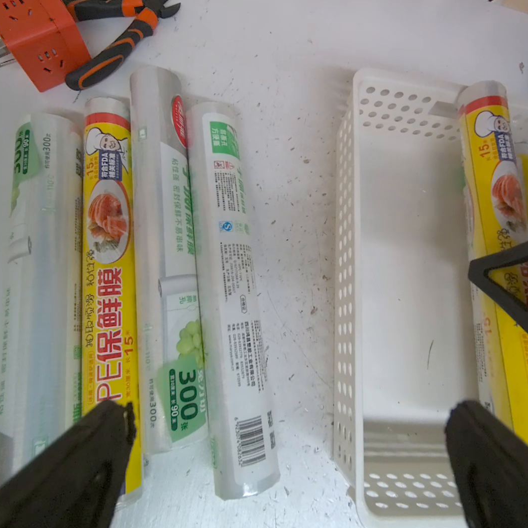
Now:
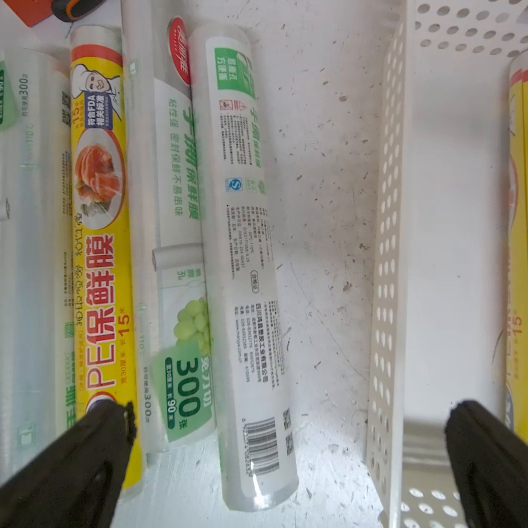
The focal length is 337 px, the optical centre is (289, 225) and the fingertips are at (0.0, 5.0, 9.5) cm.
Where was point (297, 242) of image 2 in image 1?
[273, 275]
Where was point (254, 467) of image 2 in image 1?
[245, 458]
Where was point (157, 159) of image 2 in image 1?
[163, 205]
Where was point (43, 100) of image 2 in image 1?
[60, 155]
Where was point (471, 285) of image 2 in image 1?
[407, 306]
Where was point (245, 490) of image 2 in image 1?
[237, 479]
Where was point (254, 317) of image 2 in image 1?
[243, 333]
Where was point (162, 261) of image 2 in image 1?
[166, 289]
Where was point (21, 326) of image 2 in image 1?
[38, 347]
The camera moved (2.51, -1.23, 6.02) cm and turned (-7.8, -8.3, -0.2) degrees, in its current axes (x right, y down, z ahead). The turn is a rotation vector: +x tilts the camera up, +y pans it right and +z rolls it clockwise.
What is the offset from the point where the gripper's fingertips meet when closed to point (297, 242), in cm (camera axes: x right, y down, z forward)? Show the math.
In image 1: (273, 275)
Lens distortion: small
Without the rotation = (273, 275) rotated by (7.8, 8.3, 0.2) degrees = (322, 229)
Parallax in x = 322 - 297 = 25 px
Pixels from centre = 322 - 289 = 33 px
Depth = (focal length · move right - pixels from centre · move ahead) / parallax = (337 · 2.51 - 33 · 6.02) / 25 = (845.87 - 198.66) / 25 = 647.21 / 25 = 25.9 cm
Right of the camera = (x - centre x) · depth / focal length = (297 - 289) · 25.9 / 337 = 0.6 cm
Down from the camera = (y - centre y) · depth / focal length = (242 - 225) · 25.9 / 337 = 1.3 cm
From the fingertips = (right, down, depth) - fingertips = (0.6, 1.3, 25.9) - (0.0, 5.0, 9.5) = (0.6, -3.7, 16.4) cm
Between the fingers? no
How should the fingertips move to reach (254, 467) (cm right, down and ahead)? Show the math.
In image 1: (245, 458)
Lens distortion: small
Without the rotation = (245, 458) rotated by (7.8, 8.3, 0.2) degrees = (295, 394)
Parallax in y = 394 - 467 = -73 px
Pixels from centre = 394 - 225 = 169 px
Depth = (focal length · move down - pixels from centre · move ahead) / parallax = (337 · (-1.23) - 169 · 6.02) / (-73) = (-414.51 - 1017.38) / (-73) = -1431.89 / (-73) = 19.6 cm
Right of the camera ≈ -2.0 cm
Down from the camera ≈ 13.1 cm
From the fingertips = (right, down, depth) - fingertips = (-2.0, 13.1, 19.6) - (0.0, 5.0, 9.5) = (-2.0, 8.1, 10.1) cm
Between the fingers? no
